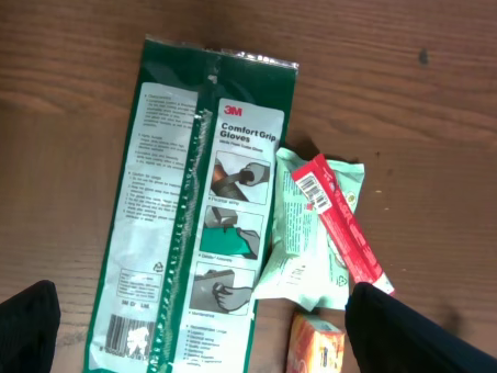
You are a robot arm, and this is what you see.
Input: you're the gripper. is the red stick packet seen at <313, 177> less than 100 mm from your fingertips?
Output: no
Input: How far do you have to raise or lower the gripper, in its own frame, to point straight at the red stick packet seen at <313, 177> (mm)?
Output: down: 54 mm
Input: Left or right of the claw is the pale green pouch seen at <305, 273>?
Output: right
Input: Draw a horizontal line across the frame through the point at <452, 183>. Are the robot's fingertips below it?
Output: yes
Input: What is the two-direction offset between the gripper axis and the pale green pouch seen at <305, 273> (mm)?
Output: right: 85 mm / down: 123 mm
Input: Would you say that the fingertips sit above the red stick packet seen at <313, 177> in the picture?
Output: no
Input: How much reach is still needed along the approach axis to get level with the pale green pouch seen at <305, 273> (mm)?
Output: about 152 mm
